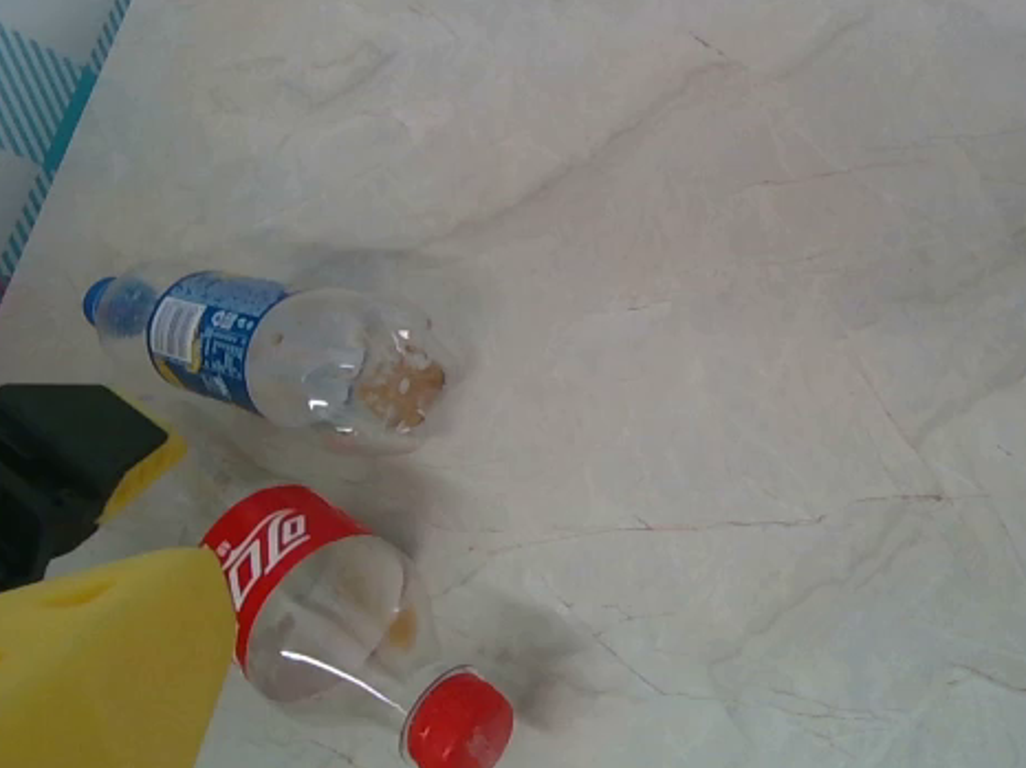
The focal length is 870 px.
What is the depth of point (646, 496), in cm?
29.7
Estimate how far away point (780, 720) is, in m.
0.250
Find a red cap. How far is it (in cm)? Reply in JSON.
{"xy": [461, 722], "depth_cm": 25.4}
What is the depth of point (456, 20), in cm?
44.4
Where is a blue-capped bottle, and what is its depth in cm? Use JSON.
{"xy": [342, 359], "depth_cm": 31.9}
